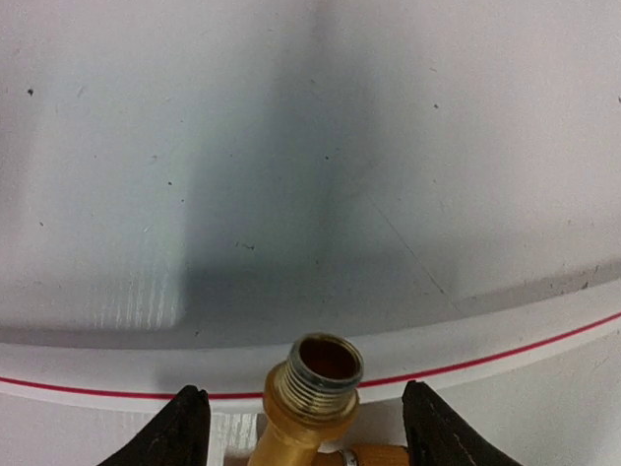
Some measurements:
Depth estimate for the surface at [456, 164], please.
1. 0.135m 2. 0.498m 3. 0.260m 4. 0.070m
1.
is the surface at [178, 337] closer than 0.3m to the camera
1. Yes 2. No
1.
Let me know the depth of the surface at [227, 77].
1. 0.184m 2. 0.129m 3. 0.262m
2.
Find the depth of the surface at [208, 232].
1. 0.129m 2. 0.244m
1.
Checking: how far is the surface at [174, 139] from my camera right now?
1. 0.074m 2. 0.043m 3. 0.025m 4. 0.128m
4.
